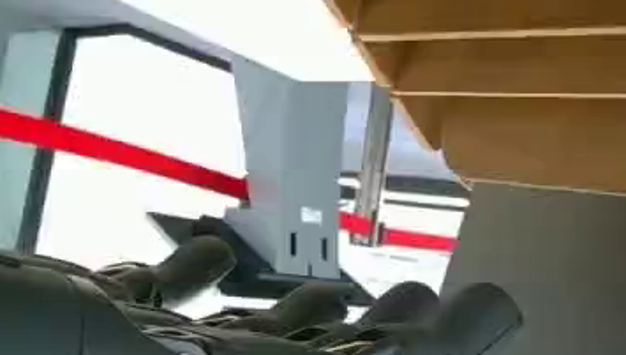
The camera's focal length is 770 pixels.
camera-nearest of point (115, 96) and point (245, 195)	Point (245, 195)
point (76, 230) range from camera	3.73m
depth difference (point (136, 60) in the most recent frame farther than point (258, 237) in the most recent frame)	2.18m
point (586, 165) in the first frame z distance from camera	0.22m
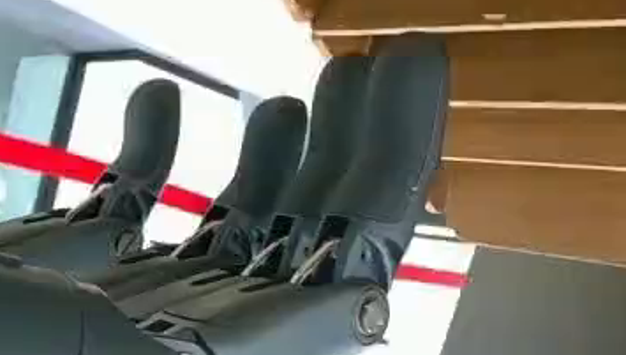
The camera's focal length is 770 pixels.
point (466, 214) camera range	0.23m
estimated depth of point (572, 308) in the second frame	0.28m
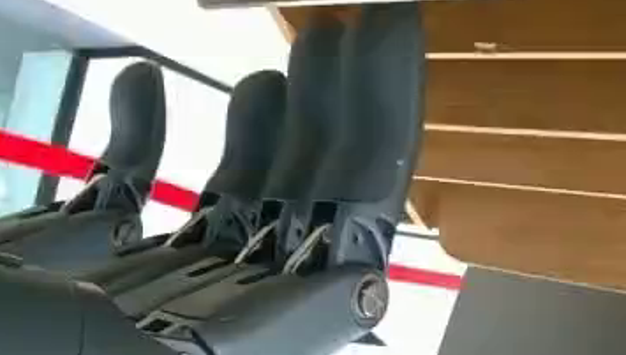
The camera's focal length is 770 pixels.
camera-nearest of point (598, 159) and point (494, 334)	Point (598, 159)
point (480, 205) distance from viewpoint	0.23m
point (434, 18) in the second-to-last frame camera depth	0.17m
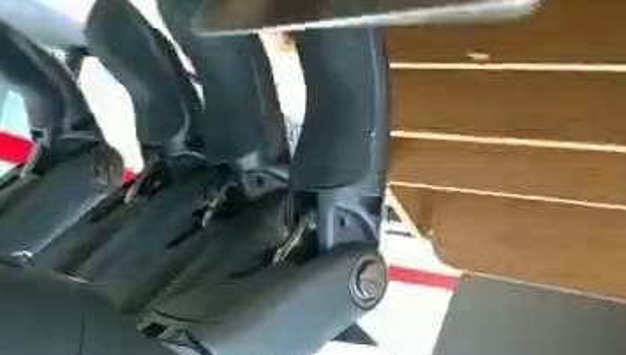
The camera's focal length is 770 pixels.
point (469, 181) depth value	0.21m
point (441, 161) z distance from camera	0.21m
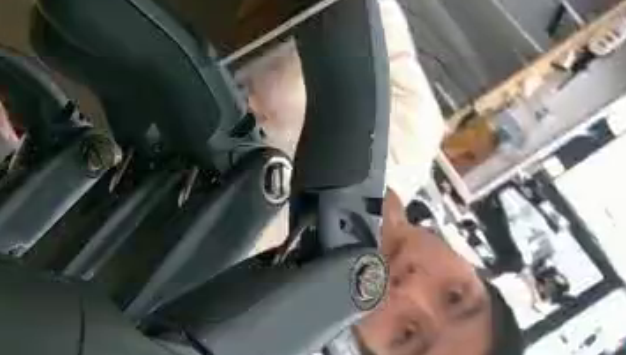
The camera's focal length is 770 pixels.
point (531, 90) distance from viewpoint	2.87m
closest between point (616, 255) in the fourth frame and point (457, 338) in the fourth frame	Point (616, 255) in the fourth frame
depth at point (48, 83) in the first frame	3.97m
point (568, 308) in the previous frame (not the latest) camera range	0.29m
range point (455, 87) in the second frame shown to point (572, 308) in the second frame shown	0.13m
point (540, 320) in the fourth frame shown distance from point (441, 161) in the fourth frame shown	0.11m
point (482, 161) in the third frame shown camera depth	0.21m
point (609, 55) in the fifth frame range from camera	2.80m
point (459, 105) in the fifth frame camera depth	2.73m
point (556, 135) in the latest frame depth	2.93m
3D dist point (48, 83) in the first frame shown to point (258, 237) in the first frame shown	2.78m
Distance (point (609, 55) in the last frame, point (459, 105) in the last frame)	0.61m
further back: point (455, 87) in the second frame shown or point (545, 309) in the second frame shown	Point (545, 309) in the second frame shown
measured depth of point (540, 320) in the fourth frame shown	0.29m
